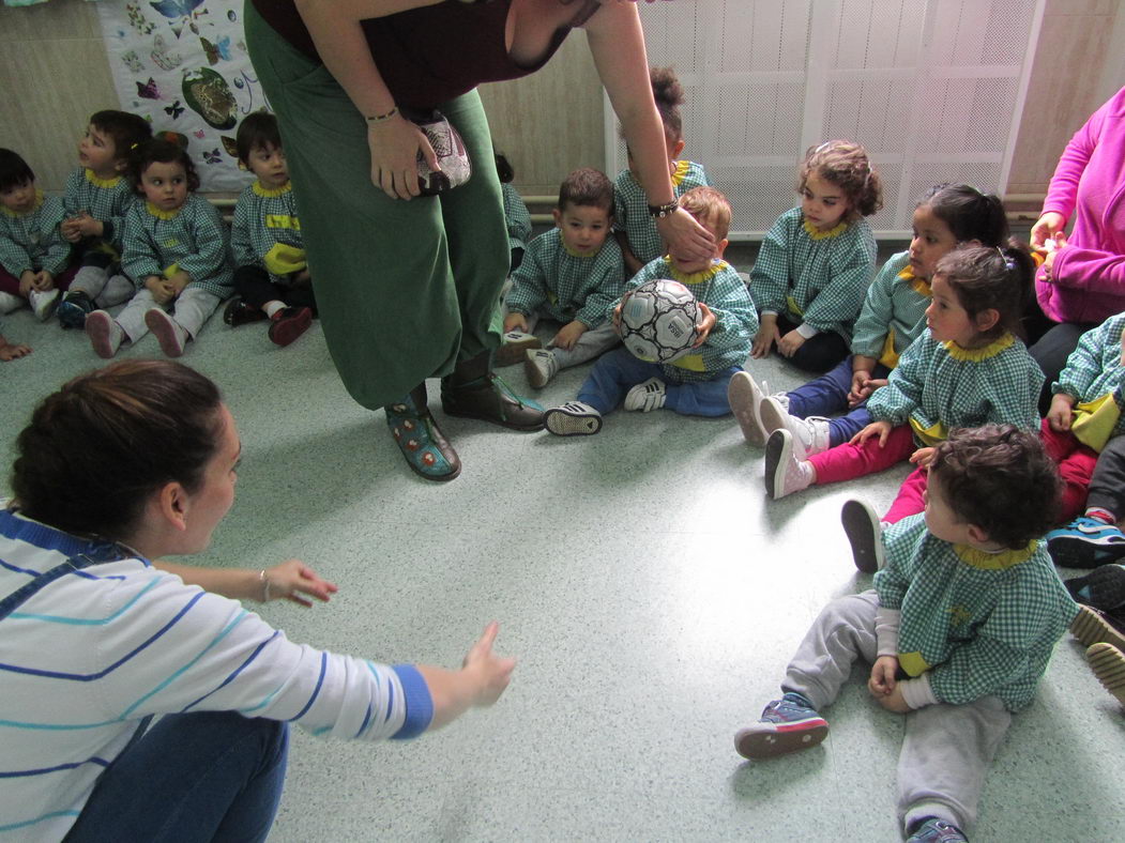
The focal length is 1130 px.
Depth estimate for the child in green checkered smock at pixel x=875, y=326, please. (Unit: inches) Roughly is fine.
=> 104 in
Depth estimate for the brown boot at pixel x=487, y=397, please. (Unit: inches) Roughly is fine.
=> 103 in
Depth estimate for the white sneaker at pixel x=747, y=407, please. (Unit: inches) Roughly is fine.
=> 96 in
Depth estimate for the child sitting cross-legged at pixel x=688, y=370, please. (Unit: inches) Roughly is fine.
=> 105 in
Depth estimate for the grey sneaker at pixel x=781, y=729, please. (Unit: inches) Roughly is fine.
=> 70 in
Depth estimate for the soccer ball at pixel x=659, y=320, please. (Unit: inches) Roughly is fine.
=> 98 in
